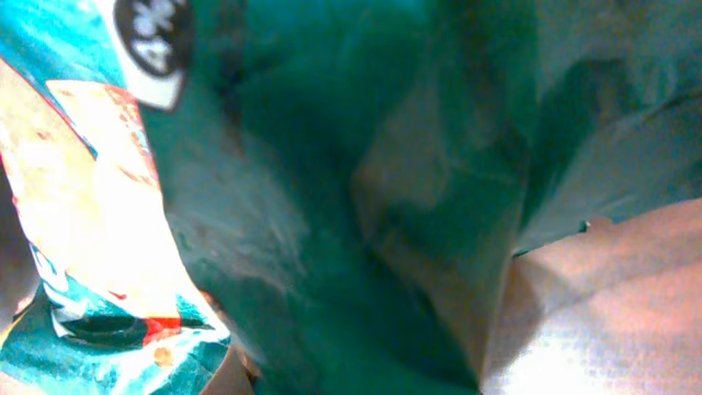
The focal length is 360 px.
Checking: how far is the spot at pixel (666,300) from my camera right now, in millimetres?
I'd say 93 mm.

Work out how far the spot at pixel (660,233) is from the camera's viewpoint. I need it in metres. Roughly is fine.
Around 0.09 m.

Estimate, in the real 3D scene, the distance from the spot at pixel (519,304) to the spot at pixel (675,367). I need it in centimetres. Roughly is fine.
I get 4 cm.

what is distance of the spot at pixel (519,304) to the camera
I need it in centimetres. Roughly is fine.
Maybe 11 cm.

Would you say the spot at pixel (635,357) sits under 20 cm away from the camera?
Yes

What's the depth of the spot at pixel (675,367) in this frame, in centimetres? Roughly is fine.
Looks like 10 cm.

